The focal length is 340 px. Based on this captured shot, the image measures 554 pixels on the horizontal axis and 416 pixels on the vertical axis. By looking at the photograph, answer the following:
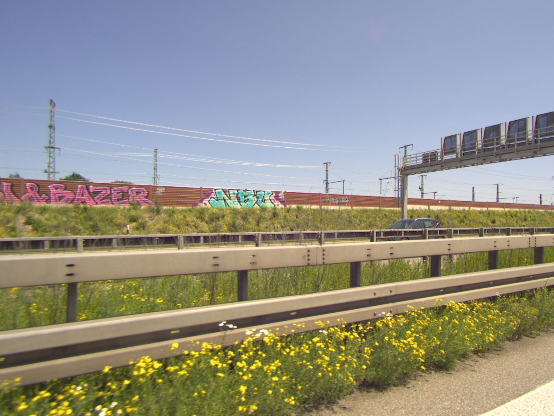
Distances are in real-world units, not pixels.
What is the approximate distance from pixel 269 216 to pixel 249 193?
4.09m

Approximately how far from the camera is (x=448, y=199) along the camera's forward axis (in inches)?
2132

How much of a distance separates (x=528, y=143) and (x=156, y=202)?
102 ft

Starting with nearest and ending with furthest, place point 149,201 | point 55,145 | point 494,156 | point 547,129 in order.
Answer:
point 547,129 → point 494,156 → point 149,201 → point 55,145

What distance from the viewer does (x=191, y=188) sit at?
36554 mm

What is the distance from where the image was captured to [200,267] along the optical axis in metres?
2.76

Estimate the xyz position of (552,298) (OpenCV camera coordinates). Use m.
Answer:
(3.86, 1.22, 4.53)

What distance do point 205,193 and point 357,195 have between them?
20.7m

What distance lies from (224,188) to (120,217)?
36.9ft

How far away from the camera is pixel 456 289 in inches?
154

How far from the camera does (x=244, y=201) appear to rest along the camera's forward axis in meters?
39.0

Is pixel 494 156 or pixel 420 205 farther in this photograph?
pixel 420 205

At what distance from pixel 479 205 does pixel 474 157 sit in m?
33.9

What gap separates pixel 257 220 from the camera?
35.2 metres

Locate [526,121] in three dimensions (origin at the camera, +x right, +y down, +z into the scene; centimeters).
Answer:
(1665, -551, 2177)

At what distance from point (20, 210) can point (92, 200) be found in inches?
212

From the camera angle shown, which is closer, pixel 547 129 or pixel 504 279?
pixel 504 279

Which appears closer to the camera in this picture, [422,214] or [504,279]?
[504,279]

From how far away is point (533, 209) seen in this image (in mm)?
61777

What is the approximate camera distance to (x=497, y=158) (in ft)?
83.5

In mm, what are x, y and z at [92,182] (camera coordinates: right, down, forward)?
(-16954, -2203, 32682)

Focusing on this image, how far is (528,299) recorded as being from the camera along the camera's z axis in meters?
4.45

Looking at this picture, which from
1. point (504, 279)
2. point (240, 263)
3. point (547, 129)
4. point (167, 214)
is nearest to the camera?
point (240, 263)
